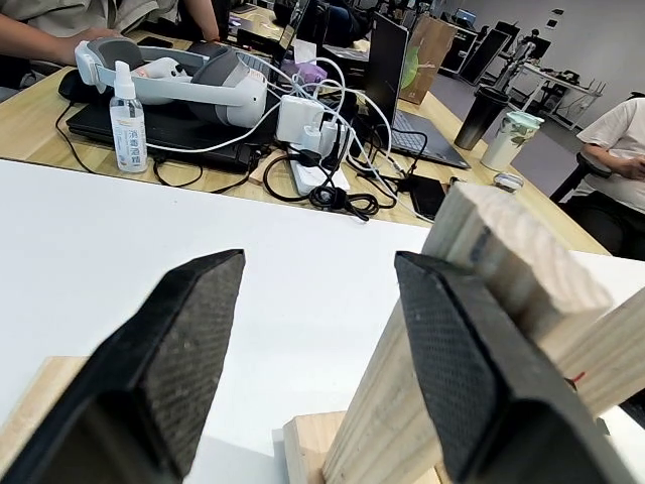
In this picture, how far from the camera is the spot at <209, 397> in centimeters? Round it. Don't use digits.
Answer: Eight centimetres
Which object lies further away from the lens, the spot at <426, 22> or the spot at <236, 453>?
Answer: The spot at <426, 22>
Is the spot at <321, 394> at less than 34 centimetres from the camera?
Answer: Yes
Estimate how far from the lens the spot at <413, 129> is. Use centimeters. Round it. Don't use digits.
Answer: Ninety-two centimetres
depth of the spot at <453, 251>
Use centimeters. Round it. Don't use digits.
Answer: Nine centimetres
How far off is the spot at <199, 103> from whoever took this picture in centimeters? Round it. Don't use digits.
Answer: Fifty centimetres
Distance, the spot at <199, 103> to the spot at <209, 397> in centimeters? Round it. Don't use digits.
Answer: Fifty-four centimetres
